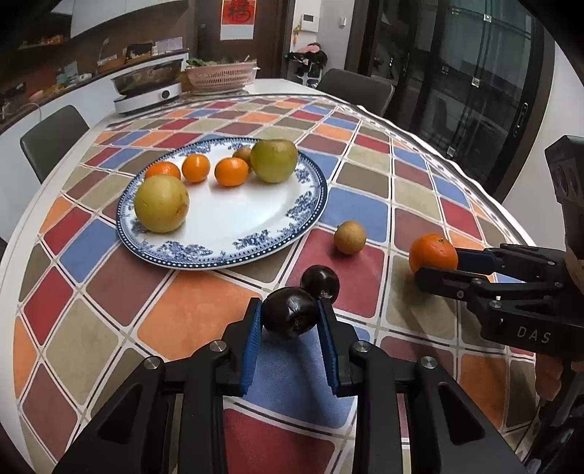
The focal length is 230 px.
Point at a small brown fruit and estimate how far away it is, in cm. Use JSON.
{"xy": [243, 153], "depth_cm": 22.8}
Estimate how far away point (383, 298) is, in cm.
15.2
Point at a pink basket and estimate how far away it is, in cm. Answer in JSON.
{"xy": [221, 75], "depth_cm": 50.1}
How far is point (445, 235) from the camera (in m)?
0.209
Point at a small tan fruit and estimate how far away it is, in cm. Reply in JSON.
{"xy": [349, 237], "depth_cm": 16.2}
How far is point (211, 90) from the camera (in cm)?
55.7
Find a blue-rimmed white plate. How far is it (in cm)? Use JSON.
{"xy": [256, 215], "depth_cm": 19.4}
